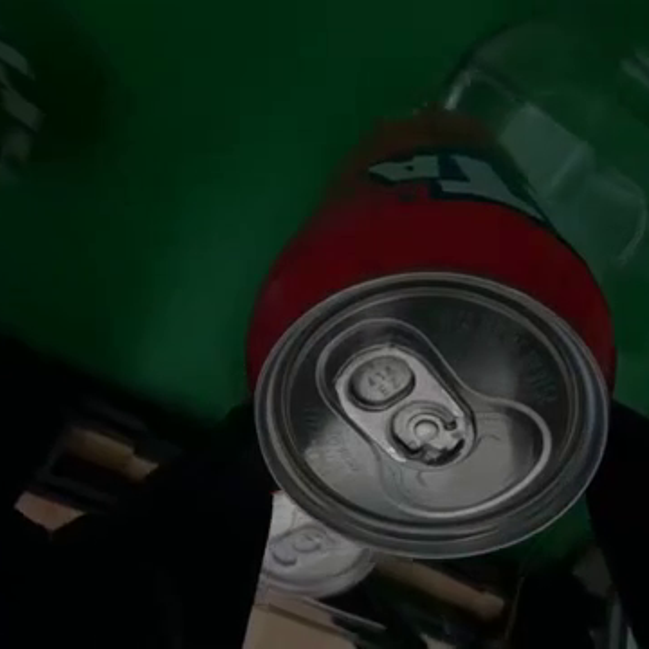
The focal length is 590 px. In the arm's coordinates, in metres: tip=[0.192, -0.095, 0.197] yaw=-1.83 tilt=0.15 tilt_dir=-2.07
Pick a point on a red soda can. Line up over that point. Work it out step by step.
Red soda can: at (433, 350)
Where the gripper would land: (413, 431)
Gap right in the picture ≈ -0.001 m
Gap up in the picture ≈ 0.024 m
Picture right, in the arm's axes = (cos(yaw), sin(yaw)) = (cos(-1.83), sin(-1.83)) = (-0.256, -0.967)
Picture up, in the arm's axes = (-sin(yaw), cos(yaw)) = (0.967, -0.256)
Move = gap right × picture right + gap up × picture up = -0.001 × (-0.256, -0.967) + 0.024 × (0.967, -0.256) = (0.023, -0.005) m
New position = tip + move = (0.192, -0.095) + (0.023, -0.005) = (0.215, -0.100) m
Length of the move = √(0.023² + (-0.005)²) = 0.024 m
Lined up to begin with (within 0.02 m)? 0.024 ≥ 0.02, so no
